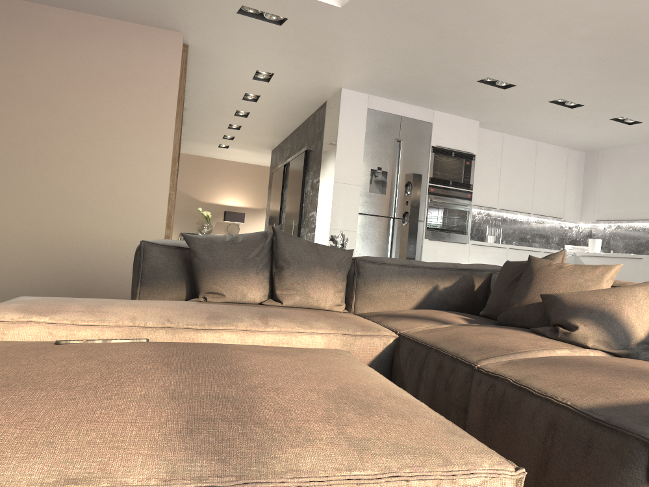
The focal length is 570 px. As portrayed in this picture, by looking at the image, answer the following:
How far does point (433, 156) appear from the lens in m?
6.73

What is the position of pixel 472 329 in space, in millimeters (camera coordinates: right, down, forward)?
(578, 339, 2191)

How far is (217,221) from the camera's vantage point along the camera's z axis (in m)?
12.5

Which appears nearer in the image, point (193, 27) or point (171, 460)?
point (171, 460)

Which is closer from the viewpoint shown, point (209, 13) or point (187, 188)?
point (209, 13)

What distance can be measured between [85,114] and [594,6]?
4.03 meters

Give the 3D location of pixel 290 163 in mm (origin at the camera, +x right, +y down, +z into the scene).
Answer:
(-488, -1181, 8546)

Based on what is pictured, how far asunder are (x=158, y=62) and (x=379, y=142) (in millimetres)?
2459

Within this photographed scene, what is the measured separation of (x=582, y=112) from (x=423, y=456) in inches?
242

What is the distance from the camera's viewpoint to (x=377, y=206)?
6431mm

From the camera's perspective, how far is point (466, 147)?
690 cm

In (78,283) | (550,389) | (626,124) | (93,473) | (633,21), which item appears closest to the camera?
(93,473)

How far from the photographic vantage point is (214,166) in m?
12.4

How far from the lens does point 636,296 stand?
194 centimetres

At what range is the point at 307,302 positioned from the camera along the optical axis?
2715 millimetres

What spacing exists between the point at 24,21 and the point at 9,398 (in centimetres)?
479

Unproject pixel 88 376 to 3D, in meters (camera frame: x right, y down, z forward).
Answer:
(-0.42, 0.24, 1.07)

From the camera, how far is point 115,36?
5.02m

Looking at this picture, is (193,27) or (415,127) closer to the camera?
(193,27)

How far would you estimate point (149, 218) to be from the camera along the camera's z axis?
5092mm

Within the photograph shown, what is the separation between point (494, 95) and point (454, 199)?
1.43m

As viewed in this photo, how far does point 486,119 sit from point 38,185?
4846 millimetres

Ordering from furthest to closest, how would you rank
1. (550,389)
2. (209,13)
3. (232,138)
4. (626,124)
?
(232,138) → (626,124) → (209,13) → (550,389)
